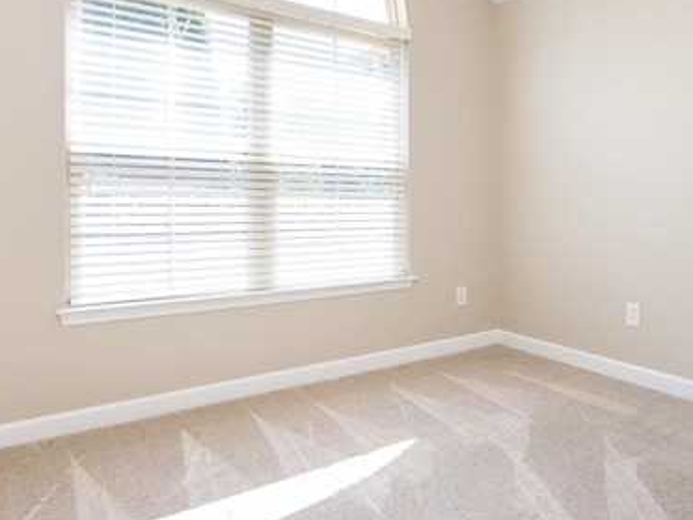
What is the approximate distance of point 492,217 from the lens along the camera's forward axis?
3.52m

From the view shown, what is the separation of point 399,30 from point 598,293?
186cm

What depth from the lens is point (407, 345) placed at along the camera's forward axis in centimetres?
327

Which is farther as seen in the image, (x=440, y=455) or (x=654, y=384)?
(x=654, y=384)

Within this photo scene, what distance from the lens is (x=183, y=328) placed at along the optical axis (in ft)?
8.81

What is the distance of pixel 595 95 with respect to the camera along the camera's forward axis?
9.08 feet

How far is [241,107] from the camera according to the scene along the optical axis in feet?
8.88

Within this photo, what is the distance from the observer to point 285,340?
293cm

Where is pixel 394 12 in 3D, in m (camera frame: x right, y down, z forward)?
(0.28, -1.46, 3.08)

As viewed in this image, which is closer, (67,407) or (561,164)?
(67,407)

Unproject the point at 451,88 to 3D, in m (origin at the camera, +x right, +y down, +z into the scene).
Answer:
(0.66, -1.07, 3.25)

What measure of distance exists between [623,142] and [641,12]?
26.2 inches

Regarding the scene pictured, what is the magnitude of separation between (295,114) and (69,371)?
1499 millimetres

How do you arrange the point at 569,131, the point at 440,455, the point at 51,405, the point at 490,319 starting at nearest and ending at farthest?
the point at 440,455
the point at 51,405
the point at 569,131
the point at 490,319

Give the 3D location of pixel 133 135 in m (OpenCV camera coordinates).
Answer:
(-0.91, -0.56, 2.51)

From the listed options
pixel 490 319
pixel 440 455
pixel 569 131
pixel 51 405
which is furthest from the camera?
pixel 490 319

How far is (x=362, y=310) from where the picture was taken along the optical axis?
312 cm

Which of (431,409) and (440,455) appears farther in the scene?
(431,409)

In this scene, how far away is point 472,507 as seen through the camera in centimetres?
173

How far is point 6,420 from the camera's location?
2.42 metres

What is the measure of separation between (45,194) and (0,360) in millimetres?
650

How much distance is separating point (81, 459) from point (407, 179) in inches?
77.8

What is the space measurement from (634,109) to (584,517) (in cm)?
196
